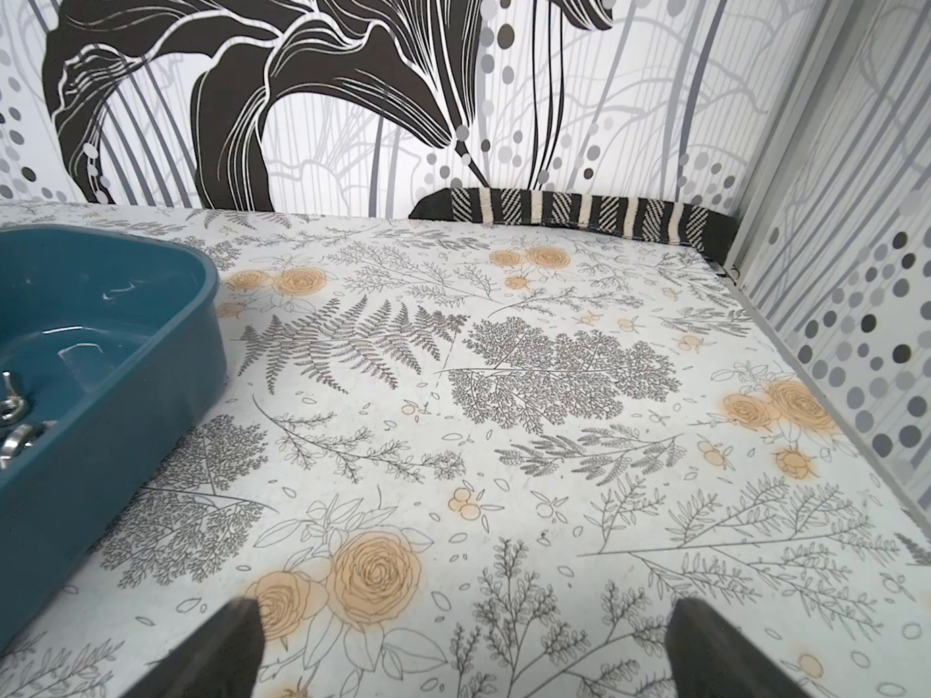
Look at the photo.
(1) How deep is the flower-printed table cover at 523,451 relative to the fingertips, in the gripper's pointing direction? I need it in m. A rough figure will do.
Solution: 0.14 meters
(2) In order to align with the flower-printed table cover at 523,451, should the arm translate left or right?
Solution: right
